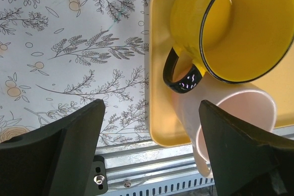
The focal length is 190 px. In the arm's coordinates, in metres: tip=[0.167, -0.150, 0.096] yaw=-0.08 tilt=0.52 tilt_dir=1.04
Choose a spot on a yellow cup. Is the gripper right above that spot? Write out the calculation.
Yellow cup: at (234, 22)
Going straight down, the gripper lands at: (133, 64)
Error right in the picture ≈ 0.113 m
Error up in the picture ≈ 0.049 m
Picture right, in the arm's axes = (cos(yaw), sin(yaw)) = (cos(-0.08), sin(-0.08)) = (0.997, -0.080)
Picture up, in the arm's axes = (-sin(yaw), cos(yaw)) = (0.080, 0.997)
Move = error right × picture right + error up × picture up = 0.113 × (0.997, -0.080) + 0.049 × (0.080, 0.997) = (0.117, 0.040) m
Goal = tip + move = (0.167, -0.150) + (0.117, 0.040) = (0.284, -0.110) m
Length of the move = √(0.117² + 0.040²) = 0.124 m
Lined up (within 0.02 m)? 0.124 ≥ 0.02, so no
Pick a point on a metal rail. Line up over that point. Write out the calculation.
Metal rail: at (145, 176)
Going straight down, the gripper lands at: (133, 64)
Error right in the picture ≈ 0.010 m
Error up in the picture ≈ -0.190 m
Picture right, in the arm's axes = (cos(yaw), sin(yaw)) = (cos(-0.08), sin(-0.08)) = (0.997, -0.080)
Picture up, in the arm's axes = (-sin(yaw), cos(yaw)) = (0.080, 0.997)
Move = error right × picture right + error up × picture up = 0.010 × (0.997, -0.080) + (-0.190) × (0.080, 0.997) = (-0.005, -0.190) m
Goal = tip + move = (0.167, -0.150) + (-0.005, -0.190) = (0.162, -0.340) m
Length of the move = √((-0.005)² + (-0.190)²) = 0.190 m
Lined up before moving (within 0.02 m)? 0.190 ≥ 0.02, so no
